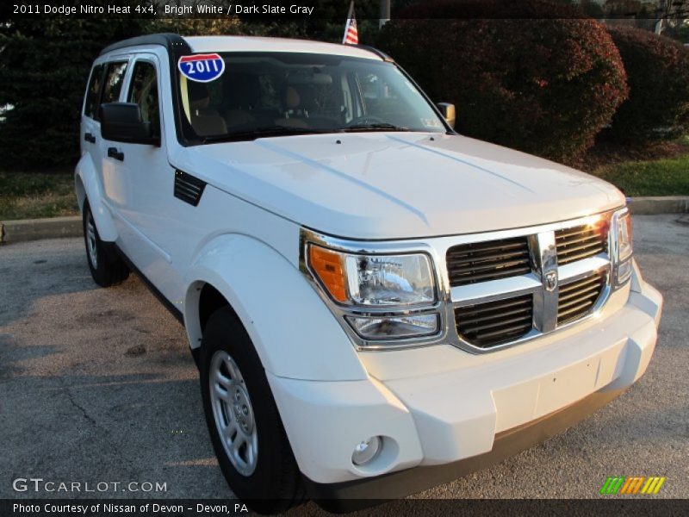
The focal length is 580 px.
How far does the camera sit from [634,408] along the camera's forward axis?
322cm

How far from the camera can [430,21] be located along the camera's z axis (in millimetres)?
9961

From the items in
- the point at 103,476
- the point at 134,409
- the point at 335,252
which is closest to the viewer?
the point at 335,252

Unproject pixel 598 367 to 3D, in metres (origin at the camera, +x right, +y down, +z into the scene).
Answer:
(0.96, 0.41, 2.20)

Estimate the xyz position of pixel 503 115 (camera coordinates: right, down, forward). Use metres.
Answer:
(2.46, -2.22, 8.99)

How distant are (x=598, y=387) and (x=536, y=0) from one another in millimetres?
9406

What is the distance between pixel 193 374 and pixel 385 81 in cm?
228

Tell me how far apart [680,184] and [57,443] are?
953 cm

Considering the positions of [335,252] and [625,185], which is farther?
[625,185]

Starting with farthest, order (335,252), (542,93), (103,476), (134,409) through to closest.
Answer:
(542,93), (134,409), (103,476), (335,252)

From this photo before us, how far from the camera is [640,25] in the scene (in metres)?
21.5

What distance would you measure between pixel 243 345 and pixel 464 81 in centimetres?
801

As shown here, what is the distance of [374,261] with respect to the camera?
1.88 m

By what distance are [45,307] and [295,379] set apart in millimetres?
3607

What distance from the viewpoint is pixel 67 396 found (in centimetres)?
331

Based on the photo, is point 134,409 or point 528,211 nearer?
point 528,211

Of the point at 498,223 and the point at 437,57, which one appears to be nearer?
the point at 498,223

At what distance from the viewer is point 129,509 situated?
245cm

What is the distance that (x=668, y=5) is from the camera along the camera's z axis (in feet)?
72.7

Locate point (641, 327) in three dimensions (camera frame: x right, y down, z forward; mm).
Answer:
(1233, 284, 2418)

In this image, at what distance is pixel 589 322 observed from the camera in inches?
92.0

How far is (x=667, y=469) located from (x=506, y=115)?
23.2 feet

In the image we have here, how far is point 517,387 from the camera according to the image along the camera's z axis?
76.7 inches
